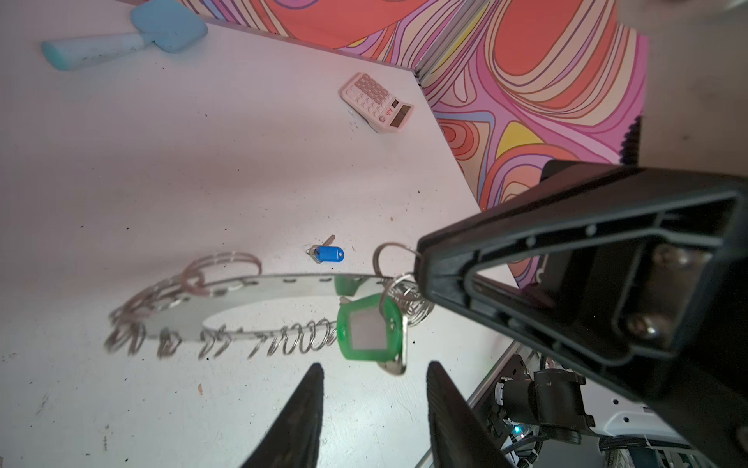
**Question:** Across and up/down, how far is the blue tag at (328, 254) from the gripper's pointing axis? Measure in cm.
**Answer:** left 6.7 cm and down 11.8 cm

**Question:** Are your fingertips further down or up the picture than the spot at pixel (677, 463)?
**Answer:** up

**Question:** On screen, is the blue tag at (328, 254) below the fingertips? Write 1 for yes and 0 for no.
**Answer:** 0

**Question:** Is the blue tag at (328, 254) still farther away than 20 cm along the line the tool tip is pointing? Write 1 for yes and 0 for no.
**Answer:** 1

